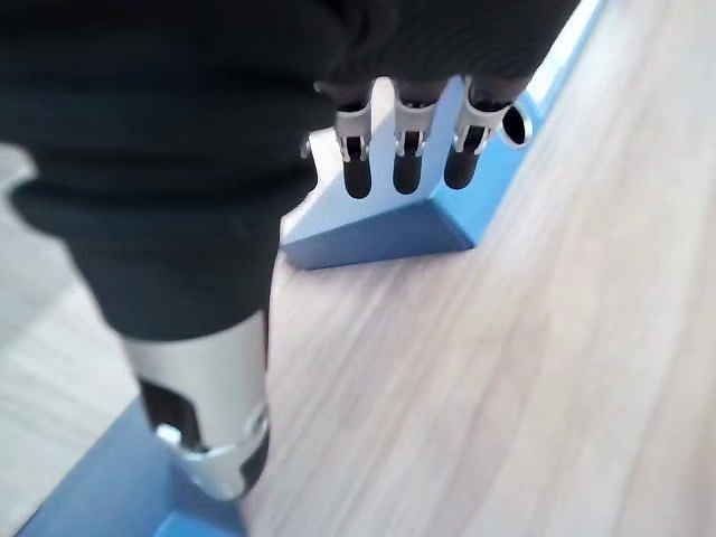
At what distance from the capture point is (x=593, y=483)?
119mm

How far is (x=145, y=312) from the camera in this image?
6.4cm

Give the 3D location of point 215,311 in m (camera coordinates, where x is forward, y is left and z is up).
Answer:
(0.067, 0.024, -0.005)

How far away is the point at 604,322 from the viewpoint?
0.494 ft

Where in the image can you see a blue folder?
[386,231]

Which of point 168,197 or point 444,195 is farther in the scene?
point 444,195

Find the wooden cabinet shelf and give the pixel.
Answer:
(547, 336)

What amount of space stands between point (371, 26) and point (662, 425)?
5.81 inches

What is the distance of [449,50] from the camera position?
0.218ft

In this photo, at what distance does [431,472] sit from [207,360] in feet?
0.43

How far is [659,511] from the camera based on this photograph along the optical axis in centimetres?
10.3

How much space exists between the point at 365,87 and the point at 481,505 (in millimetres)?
162

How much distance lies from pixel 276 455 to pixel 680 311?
0.23 meters

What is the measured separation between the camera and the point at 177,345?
2.70 inches

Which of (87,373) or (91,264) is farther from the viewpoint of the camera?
(87,373)

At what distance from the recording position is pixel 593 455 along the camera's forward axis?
0.408 ft

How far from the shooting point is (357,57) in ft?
0.20

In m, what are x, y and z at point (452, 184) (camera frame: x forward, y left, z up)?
(0.168, -0.053, 0.048)

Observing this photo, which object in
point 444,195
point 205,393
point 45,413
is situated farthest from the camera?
point 45,413
